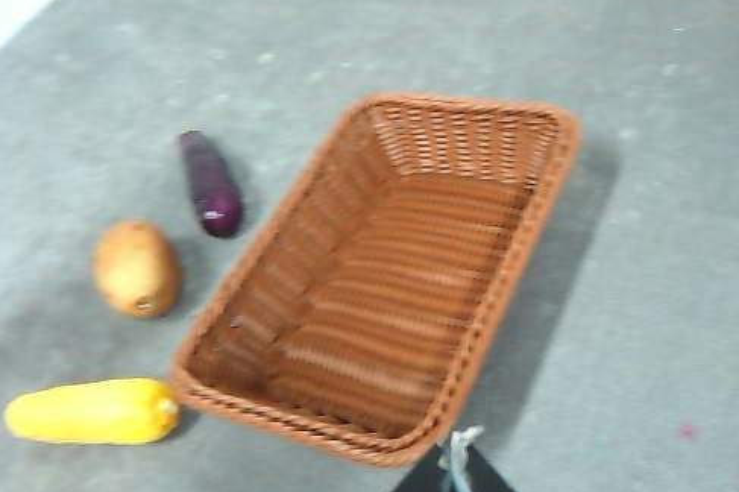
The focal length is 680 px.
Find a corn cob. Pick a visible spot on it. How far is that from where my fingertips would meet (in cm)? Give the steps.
Where the fingertips would meet: pixel (460, 457), depth ≈ 13.4 cm
Corn cob: pixel (94, 413), depth ≈ 44.1 cm
Ahead = object depth − fingertip depth = 44.1 − 13.4 = 30.7 cm
Right of the fingertips ≈ -23.5 cm
Down from the fingertips ≈ 3.1 cm
Straight-line distance = √(ahead² + right² + down²) = √(30.7² + (-23.5)² + 3.1²) = 38.8 cm
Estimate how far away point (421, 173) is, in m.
0.55
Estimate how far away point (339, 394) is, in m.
0.45
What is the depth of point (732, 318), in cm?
43.2
